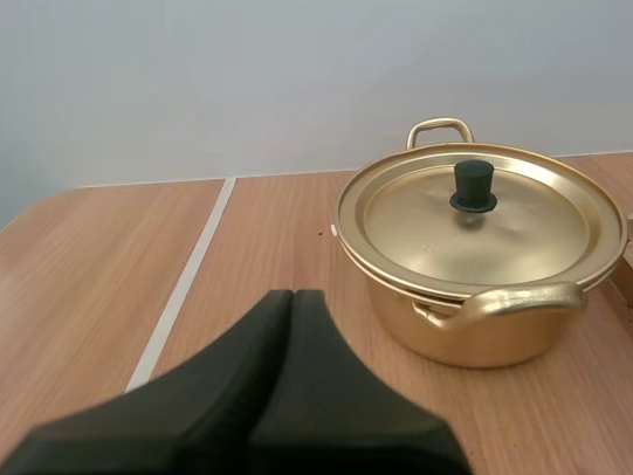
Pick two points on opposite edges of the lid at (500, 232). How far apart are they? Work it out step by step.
True size ≈ 16.8 cm
Edge pixels: (357, 173), (604, 275)
Apparent size = √((604 − 357)² + (275 − 173)²) = 267 px
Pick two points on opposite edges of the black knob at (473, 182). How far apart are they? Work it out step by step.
True size ≈ 3.2 cm
Edge pixels: (473, 159), (473, 212)
Apparent size = 212 − 159 = 53 px
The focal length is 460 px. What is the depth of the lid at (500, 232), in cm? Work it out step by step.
Depth = focal length × true size / apparent size = 460 × 16.8 / 267 = 28.9 cm
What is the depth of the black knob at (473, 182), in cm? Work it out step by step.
Depth = focal length × true size / apparent size = 460 × 3.2 / 53 = 27.8 cm
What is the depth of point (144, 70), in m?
0.448
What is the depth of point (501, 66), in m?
0.437
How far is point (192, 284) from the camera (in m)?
0.353
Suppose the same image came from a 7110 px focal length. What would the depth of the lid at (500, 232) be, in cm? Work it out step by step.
Depth = focal length × true size / apparent size = 7110 × 16.8 / 267 = 447.4 cm
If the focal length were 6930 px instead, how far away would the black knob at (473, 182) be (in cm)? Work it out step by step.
Depth = focal length × true size / apparent size = 6930 × 3.2 / 53 = 418.4 cm
